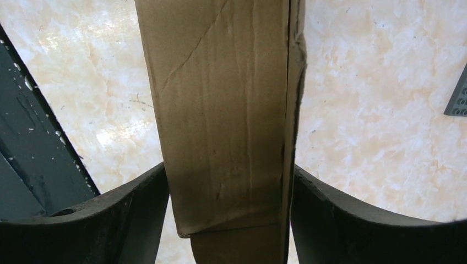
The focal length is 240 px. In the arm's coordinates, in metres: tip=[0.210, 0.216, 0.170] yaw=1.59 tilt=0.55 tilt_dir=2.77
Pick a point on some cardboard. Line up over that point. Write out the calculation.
Cardboard: pixel (224, 56)
Spot straight below the gripper: (227, 166)
Gap right in the picture ≈ -0.009 m
Gap up in the picture ≈ 0.067 m
Picture right, in the arm's axes = (cos(yaw), sin(yaw)) = (cos(1.59), sin(1.59)) = (-0.019, 1.000)
Picture up, in the arm's axes = (-sin(yaw), cos(yaw)) = (-1.000, -0.019)
Move = gap right × picture right + gap up × picture up = -0.009 × (-0.019, 1.000) + 0.067 × (-1.000, -0.019) = (-0.067, -0.010) m
New position = tip + move = (0.210, 0.216) + (-0.067, -0.010) = (0.143, 0.206) m
Distance to move = √((-0.067)² + (-0.010)²) = 0.068 m
Lined up before moving (within 0.02 m)? 0.068 ≥ 0.02, so no
